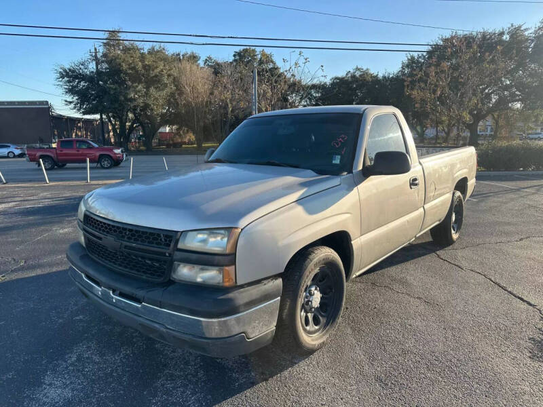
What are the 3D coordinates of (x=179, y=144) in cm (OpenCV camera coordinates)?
(-1204, -778, 4788)

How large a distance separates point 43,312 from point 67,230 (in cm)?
343

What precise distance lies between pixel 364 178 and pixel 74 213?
708 cm

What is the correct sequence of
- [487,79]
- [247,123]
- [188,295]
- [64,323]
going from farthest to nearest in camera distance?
[487,79], [247,123], [64,323], [188,295]

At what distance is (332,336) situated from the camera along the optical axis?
125 inches

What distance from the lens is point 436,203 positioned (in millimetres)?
4586

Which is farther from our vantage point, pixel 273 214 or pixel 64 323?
pixel 64 323

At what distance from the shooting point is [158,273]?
2.34 m

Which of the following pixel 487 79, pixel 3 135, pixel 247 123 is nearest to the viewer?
pixel 247 123

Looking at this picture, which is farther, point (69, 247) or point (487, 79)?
point (487, 79)

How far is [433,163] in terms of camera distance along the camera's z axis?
4.52 meters

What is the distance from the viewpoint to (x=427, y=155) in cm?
491

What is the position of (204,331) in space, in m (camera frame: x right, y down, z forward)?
(-0.38, 0.73, 2.10)

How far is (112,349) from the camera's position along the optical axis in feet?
9.91

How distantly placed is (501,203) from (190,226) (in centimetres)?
920

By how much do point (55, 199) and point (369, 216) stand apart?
30.4ft

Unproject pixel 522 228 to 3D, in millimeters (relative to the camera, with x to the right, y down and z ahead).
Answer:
(4563, 463, 6652)

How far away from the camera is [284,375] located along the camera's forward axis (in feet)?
8.76

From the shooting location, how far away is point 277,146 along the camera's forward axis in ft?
12.1

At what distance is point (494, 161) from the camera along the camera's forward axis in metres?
16.0

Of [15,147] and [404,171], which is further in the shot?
[15,147]

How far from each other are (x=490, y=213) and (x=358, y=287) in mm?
5376

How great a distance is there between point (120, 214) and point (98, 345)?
53.0 inches
